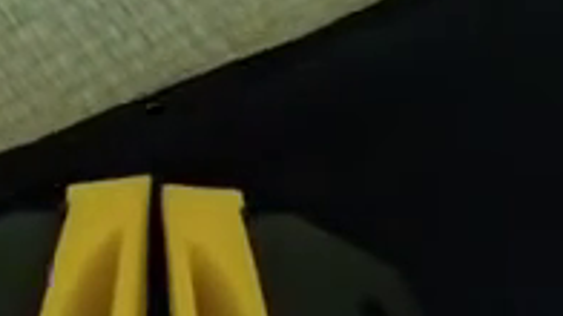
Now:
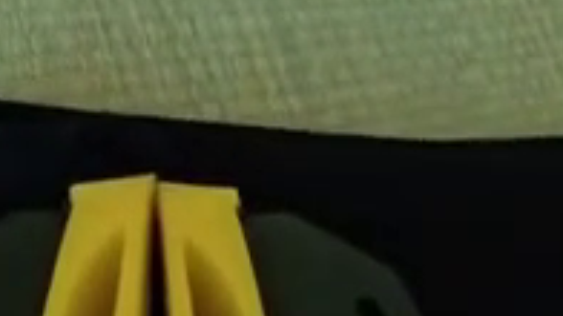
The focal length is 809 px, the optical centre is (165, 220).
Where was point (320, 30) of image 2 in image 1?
out of view
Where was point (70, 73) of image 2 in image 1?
out of view
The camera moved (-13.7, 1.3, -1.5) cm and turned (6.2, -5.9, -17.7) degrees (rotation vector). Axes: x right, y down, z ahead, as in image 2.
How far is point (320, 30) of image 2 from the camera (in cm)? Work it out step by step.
Match in image 1: out of view, so can't triangulate
Estimated depth ≈ 31.6 cm
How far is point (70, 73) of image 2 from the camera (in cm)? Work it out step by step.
Match in image 1: out of view, so can't triangulate
Estimated depth ≈ 27.0 cm
